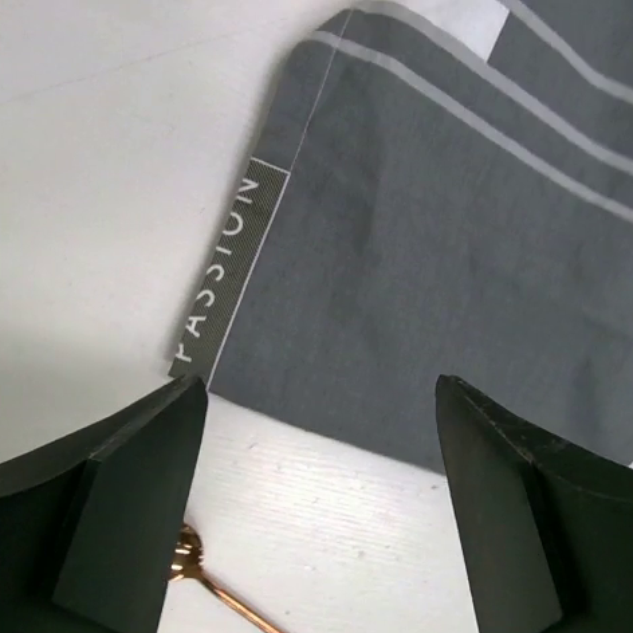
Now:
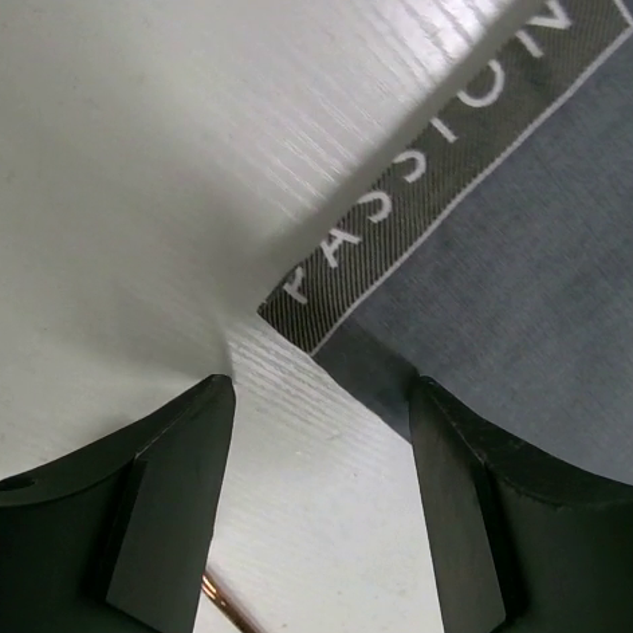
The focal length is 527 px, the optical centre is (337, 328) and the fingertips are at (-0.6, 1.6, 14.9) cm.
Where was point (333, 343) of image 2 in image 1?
[216, 378]
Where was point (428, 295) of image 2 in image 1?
[256, 333]
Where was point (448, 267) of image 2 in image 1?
[259, 314]
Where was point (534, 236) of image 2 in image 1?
[298, 281]
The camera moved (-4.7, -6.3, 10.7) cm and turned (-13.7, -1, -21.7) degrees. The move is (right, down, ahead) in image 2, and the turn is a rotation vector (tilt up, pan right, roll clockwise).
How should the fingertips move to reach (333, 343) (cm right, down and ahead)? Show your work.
In image 1: (216, 378)
Lens distortion: small
With the camera's turn undone = (216, 378) rotated by (13.7, 1, 21.7) degrees = (237, 207)
Shift in y = 207 - 343 = -136 px
Pixels from centre = 207 - 328 = -121 px
Depth = (focal length * move down - pixels from centre * move ahead) / shift = (527 * (-6.3) - (-121) * 10.7) / (-136) = (-3320.1 - (-1294.7)) / (-136) = -2025.4 / (-136) = 14.9 cm
Right of the camera = (x - centre x) * depth / focal length = (333 - 337) * 14.9 / 527 = -0.1 cm
Down from the camera = (y - centre y) * depth / focal length = (343 - 328) * 14.9 / 527 = 0.4 cm
From the fingertips = (right, down, depth) - fingertips = (-0.1, 0.4, 14.9) - (-0.6, 1.6, 14.9) = (0.5, -1.2, 0.0) cm
Between the fingers? maybe
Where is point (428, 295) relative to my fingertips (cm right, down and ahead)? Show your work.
In image 1: (256, 333)
Lens distortion: small
With the camera's turn undone = (256, 333) rotated by (13.7, 1, 21.7) degrees = (291, 178)
Shift in x = 291 - 428 = -137 px
Pixels from centre = 291 - 337 = -46 px
Depth = (focal length * move right - pixels from centre * move ahead) / shift = (527 * (-4.7) - (-46) * 10.7) / (-137) = (-2476.9 - (-492.2)) / (-137) = -1984.7 / (-137) = 14.5 cm
Right of the camera = (x - centre x) * depth / focal length = (428 - 337) * 14.5 / 527 = 2.5 cm
Down from the camera = (y - centre y) * depth / focal length = (295 - 328) * 14.5 / 527 = -0.9 cm
From the fingertips = (right, down, depth) - fingertips = (2.5, -0.9, 14.5) - (-0.6, 1.6, 14.9) = (3.1, -2.5, -0.4) cm
Between the fingers? no
